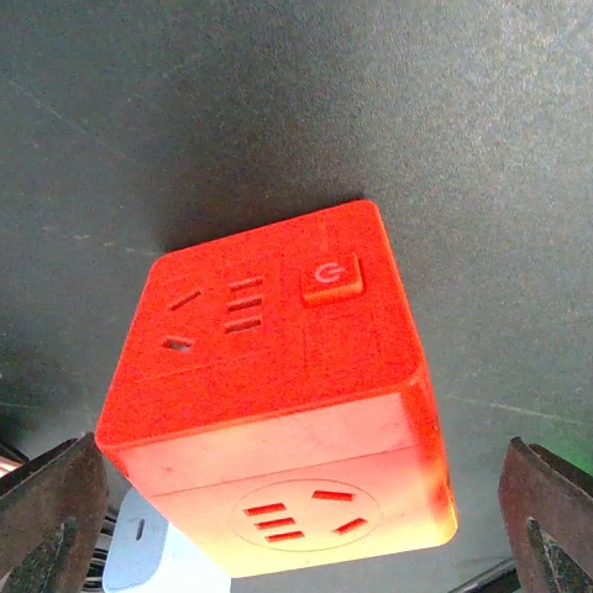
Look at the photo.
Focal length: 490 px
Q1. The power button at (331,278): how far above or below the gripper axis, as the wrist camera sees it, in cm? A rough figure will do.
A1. up 3 cm

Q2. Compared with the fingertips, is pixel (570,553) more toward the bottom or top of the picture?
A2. bottom

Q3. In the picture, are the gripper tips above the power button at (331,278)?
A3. no

